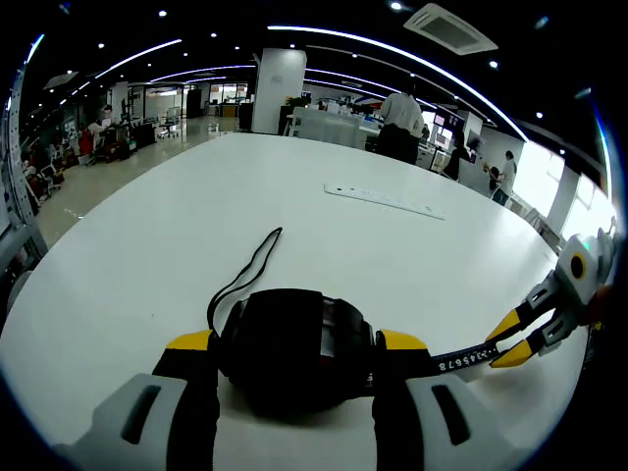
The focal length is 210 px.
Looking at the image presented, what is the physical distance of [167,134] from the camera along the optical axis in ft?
12.619

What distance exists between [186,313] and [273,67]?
5.868 metres

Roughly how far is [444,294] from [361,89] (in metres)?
6.870

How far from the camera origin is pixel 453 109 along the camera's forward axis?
4140mm

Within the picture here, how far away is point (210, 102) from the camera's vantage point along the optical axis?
4.954 m

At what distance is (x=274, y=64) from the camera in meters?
3.852

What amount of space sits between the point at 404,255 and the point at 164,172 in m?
0.526

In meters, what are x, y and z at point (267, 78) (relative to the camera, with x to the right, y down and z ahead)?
(-0.967, -4.090, 4.061)

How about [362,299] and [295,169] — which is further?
[295,169]

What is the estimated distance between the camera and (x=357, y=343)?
0.083 meters

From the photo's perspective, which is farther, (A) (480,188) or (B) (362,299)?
(A) (480,188)

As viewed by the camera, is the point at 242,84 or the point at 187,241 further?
the point at 242,84

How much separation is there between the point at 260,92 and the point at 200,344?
573.1 cm

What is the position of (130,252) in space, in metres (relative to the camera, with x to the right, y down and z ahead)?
(-0.216, 0.015, 0.188)

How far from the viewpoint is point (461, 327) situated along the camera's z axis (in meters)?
0.176

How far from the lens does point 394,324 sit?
7.00 inches

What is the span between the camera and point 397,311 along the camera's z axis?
0.628ft

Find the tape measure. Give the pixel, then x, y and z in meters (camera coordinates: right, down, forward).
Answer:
(294,339), at (-0.004, 0.039, 0.075)
